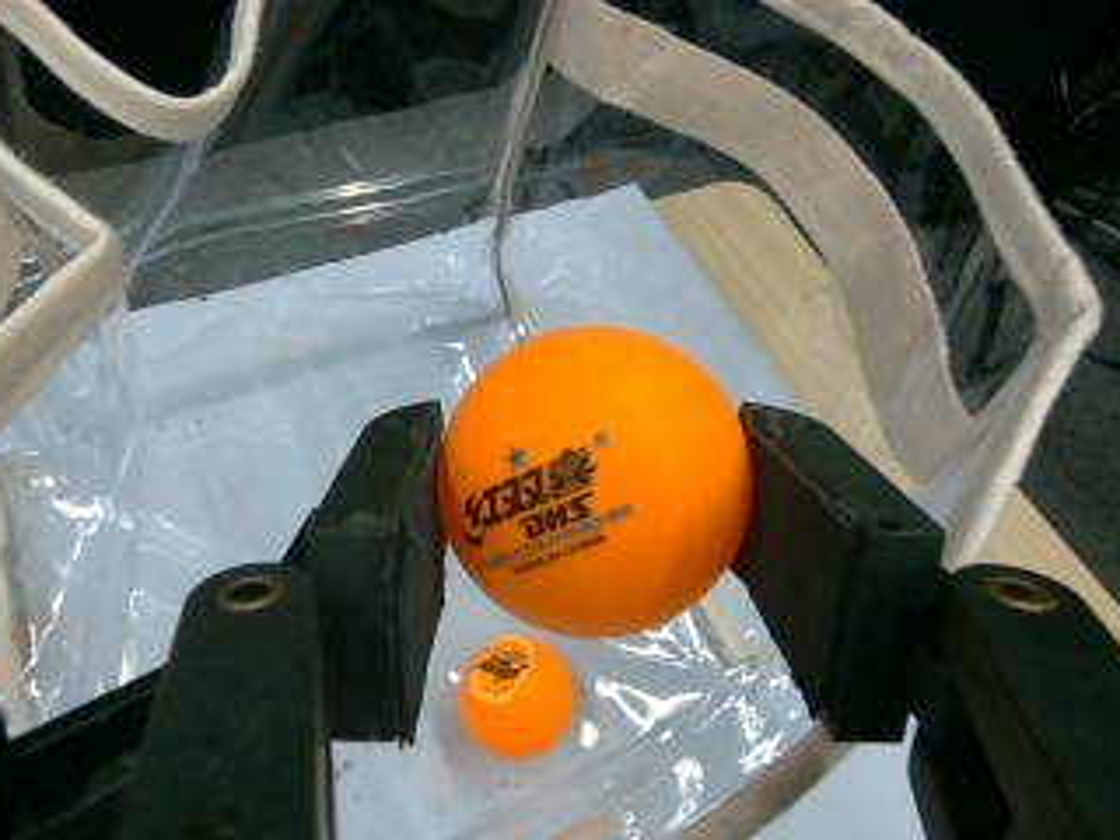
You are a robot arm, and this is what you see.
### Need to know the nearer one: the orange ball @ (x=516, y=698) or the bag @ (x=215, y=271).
The orange ball.

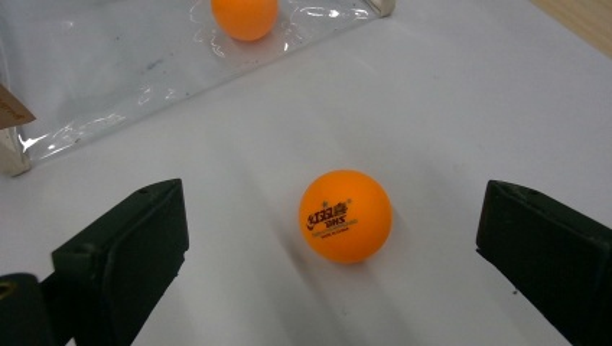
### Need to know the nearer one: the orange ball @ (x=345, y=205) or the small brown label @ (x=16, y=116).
The orange ball.

